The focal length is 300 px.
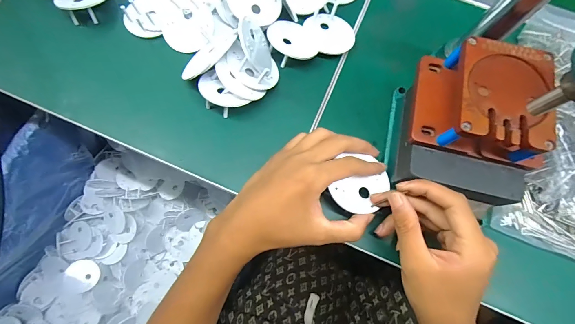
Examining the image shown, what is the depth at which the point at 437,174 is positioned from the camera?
0.273 m

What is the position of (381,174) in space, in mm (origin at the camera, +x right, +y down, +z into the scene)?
(93, 13, 301)

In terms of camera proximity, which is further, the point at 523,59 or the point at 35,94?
the point at 35,94

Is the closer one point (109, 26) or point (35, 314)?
point (109, 26)

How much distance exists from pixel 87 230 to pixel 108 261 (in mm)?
78

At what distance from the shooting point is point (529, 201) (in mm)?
320

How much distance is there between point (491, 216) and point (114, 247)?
0.660m

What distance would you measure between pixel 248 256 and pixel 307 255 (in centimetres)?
24.8

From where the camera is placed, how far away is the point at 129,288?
0.611 m

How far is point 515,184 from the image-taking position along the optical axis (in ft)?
0.865

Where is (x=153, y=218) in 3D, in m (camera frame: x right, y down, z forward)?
(-0.297, 0.123, 0.646)

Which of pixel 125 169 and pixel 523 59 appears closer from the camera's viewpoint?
pixel 523 59

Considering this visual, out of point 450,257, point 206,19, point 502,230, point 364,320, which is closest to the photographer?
point 450,257

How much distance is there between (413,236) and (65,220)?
665 millimetres

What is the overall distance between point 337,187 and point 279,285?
0.790 ft

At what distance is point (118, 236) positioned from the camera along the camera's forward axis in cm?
62.5

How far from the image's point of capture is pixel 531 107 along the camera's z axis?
0.207 metres

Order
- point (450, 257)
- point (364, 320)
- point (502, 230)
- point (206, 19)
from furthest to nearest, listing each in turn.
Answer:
1. point (364, 320)
2. point (206, 19)
3. point (502, 230)
4. point (450, 257)

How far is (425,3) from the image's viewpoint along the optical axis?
38.8cm

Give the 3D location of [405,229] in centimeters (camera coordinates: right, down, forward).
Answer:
(9.8, 5.6, 25.3)

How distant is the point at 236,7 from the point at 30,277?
0.657 metres

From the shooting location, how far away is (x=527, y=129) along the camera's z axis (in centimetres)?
23.0

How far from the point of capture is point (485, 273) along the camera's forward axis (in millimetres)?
227
